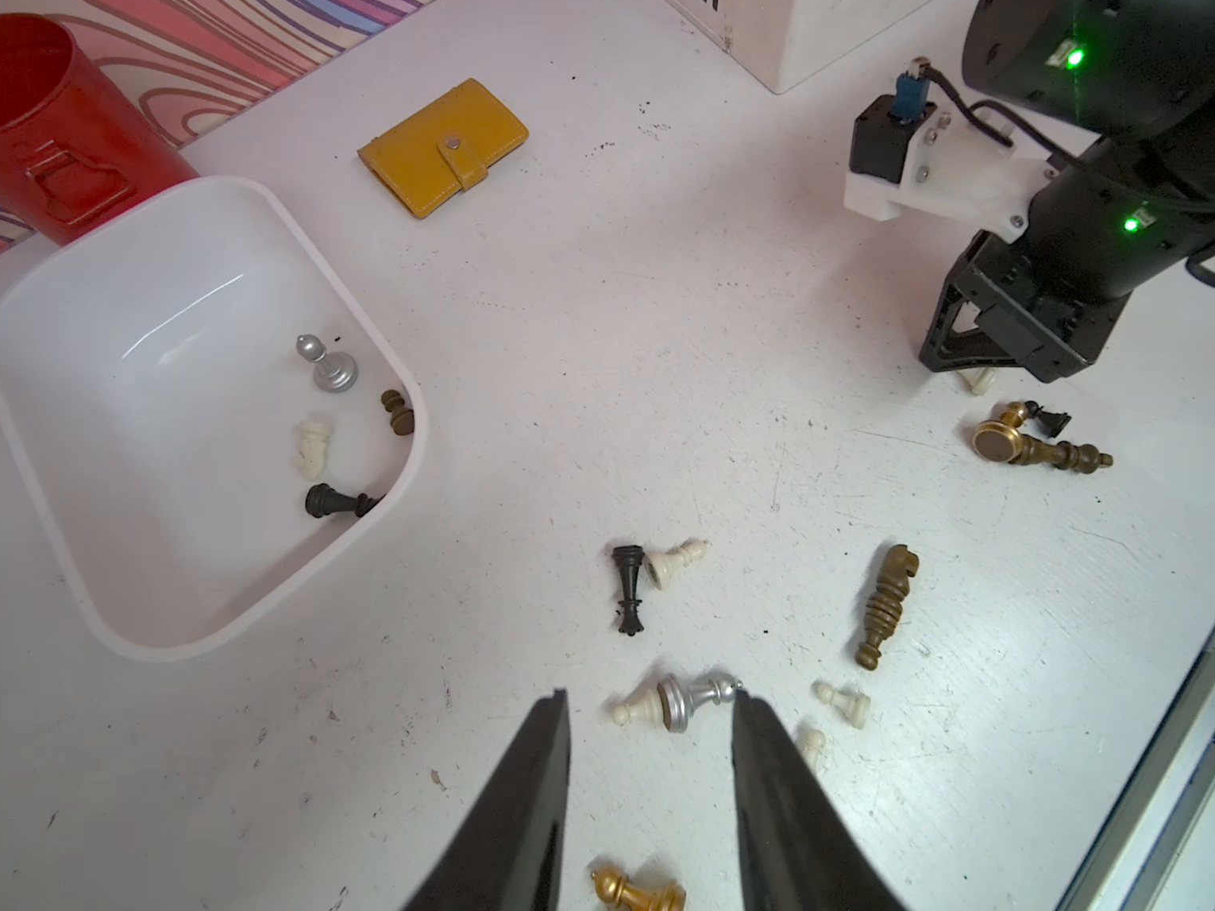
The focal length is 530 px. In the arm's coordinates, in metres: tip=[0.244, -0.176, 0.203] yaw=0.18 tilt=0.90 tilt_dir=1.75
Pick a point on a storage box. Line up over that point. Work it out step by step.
Storage box: pixel (86, 487)
Going straight down, the gripper lands at: (649, 701)
Gap right in the image ≈ -0.287 m
Gap up in the image ≈ 0.094 m
Image right, in the arm's axes = (cos(yaw), sin(yaw)) = (cos(0.18), sin(0.18)) = (0.984, 0.179)
Image up, in the arm's axes = (-sin(yaw), cos(yaw)) = (-0.179, 0.984)
Move = gap right × image right + gap up × image up = -0.287 × (0.984, 0.179) + 0.094 × (-0.179, 0.984) = (-0.299, 0.041) m
Target = tip + move = (0.244, -0.176) + (-0.299, 0.041) = (-0.055, -0.135) m
Distance to move = √((-0.299)² + 0.041²) = 0.302 m
Lined up already (within 0.02 m)? 0.302 ≥ 0.02, so no
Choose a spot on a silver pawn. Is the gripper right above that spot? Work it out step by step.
Silver pawn: pixel (325, 365)
Going straight down, the gripper lands at: (649, 701)
Gap right in the image ≈ -0.196 m
Gap up in the image ≈ 0.174 m
Image right, in the arm's axes = (cos(yaw), sin(yaw)) = (cos(0.18), sin(0.18)) = (0.984, 0.179)
Image up, in the arm's axes = (-sin(yaw), cos(yaw)) = (-0.179, 0.984)
Move = gap right × image right + gap up × image up = -0.196 × (0.984, 0.179) + 0.174 × (-0.179, 0.984) = (-0.224, 0.136) m
Target = tip + move = (0.244, -0.176) + (-0.224, 0.136) = (0.020, -0.040) m
Distance to move = √((-0.224)² + 0.136²) = 0.262 m
Lined up (within 0.02 m)? 0.262 ≥ 0.02, so no
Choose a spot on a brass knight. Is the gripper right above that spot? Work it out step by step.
Brass knight: pixel (886, 601)
Going straight down, the gripper lands at: (649, 701)
Gap right in the image ≈ 0.121 m
Gap up in the image ≈ 0.042 m
Image right, in the arm's axes = (cos(yaw), sin(yaw)) = (cos(0.18), sin(0.18)) = (0.984, 0.179)
Image up, in the arm's axes = (-sin(yaw), cos(yaw)) = (-0.179, 0.984)
Move = gap right × image right + gap up × image up = 0.121 × (0.984, 0.179) + 0.042 × (-0.179, 0.984) = (0.112, 0.063) m
Target = tip + move = (0.244, -0.176) + (0.112, 0.063) = (0.356, -0.113) m
Distance to move = √(0.112² + 0.063²) = 0.129 m
Lined up (within 0.02 m)? 0.129 ≥ 0.02, so no
